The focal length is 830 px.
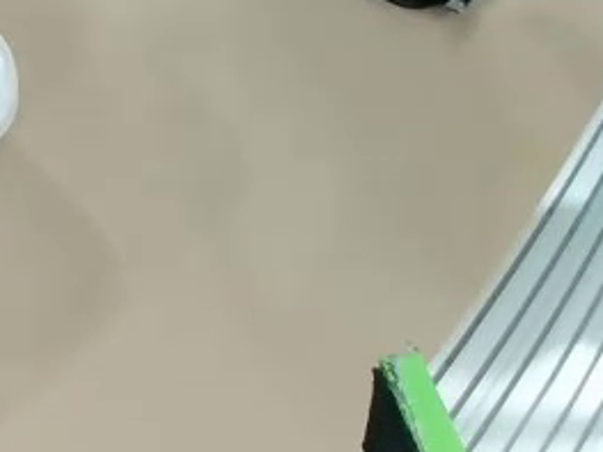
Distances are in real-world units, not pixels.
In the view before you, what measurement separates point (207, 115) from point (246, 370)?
173mm

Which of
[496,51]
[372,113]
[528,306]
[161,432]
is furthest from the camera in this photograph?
[528,306]

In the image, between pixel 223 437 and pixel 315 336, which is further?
pixel 315 336

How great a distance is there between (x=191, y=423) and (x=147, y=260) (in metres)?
0.102

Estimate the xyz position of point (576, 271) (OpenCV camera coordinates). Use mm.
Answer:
(272, 46, 791)

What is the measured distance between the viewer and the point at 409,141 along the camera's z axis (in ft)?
1.959

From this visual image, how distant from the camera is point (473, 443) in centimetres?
68.3

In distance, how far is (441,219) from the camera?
0.579m

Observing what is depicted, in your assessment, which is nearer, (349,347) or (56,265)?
(56,265)

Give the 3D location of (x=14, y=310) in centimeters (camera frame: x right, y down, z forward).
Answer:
(-16.2, 5.0, 45.5)

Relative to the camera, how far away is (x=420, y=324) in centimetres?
54.1

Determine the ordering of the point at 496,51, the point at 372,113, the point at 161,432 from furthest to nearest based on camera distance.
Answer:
the point at 496,51 > the point at 372,113 > the point at 161,432

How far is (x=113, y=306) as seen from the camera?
47.7 cm

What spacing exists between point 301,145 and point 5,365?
0.246 metres

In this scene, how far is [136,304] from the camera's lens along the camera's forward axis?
0.483 metres

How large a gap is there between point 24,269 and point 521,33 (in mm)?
455

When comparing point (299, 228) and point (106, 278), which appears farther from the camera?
point (299, 228)

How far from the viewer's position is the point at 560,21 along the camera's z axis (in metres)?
0.710

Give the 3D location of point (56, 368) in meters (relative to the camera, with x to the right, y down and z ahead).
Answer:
(-0.136, 0.082, 0.451)

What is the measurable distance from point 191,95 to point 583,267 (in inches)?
17.63

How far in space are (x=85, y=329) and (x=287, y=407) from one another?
0.127 metres

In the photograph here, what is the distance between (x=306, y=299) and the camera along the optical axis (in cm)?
52.0

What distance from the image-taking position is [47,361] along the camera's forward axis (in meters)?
0.451
